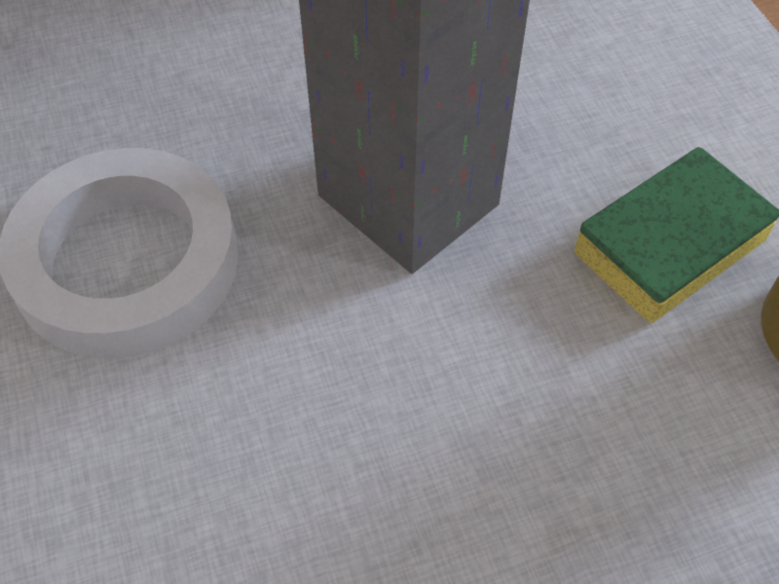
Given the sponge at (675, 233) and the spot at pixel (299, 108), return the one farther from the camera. The spot at pixel (299, 108).
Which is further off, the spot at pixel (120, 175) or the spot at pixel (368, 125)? The spot at pixel (120, 175).
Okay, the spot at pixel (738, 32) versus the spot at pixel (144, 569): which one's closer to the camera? The spot at pixel (144, 569).
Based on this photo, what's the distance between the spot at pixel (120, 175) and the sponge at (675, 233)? 283 millimeters.
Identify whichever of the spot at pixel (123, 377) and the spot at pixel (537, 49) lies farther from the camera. The spot at pixel (537, 49).
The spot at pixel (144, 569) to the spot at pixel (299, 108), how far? 274 millimeters.
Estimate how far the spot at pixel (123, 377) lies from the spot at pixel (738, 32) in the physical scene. 417 millimeters.
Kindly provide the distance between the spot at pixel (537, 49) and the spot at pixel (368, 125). 196 millimeters.
